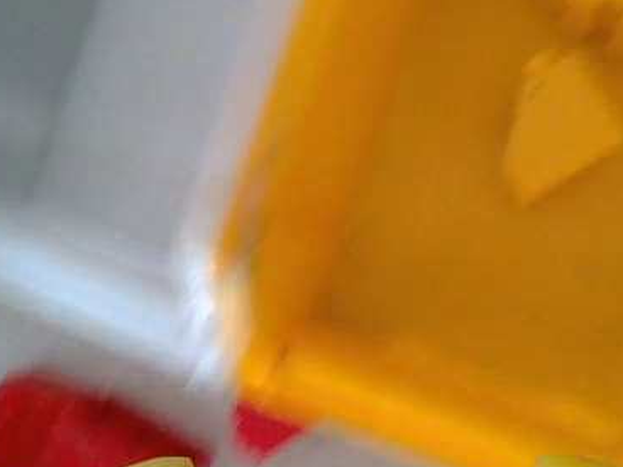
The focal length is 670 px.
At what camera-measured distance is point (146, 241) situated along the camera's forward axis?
257mm

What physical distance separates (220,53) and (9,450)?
16.6 centimetres

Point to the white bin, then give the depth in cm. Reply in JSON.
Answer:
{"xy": [56, 71], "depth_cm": 25.7}

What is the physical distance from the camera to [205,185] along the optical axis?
248mm

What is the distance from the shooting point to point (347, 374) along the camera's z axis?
7.20 inches

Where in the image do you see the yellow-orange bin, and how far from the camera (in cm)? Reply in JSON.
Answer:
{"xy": [408, 271], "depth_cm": 22.3}

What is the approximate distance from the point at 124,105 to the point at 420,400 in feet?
0.52

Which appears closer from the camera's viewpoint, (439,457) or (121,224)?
(439,457)

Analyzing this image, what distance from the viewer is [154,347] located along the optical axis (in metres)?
0.21

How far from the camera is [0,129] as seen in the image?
0.24 meters

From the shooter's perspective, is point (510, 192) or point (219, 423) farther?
point (219, 423)

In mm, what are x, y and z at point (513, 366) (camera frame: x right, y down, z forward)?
(66, 43, 212)

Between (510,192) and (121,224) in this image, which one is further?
(121,224)

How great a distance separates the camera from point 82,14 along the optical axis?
25.9 cm

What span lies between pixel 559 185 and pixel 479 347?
58mm

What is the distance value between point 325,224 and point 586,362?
9.4cm

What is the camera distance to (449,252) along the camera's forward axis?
0.720 ft

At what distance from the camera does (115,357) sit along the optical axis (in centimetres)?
26.1

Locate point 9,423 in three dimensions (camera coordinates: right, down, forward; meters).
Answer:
(-0.111, 0.070, 0.250)
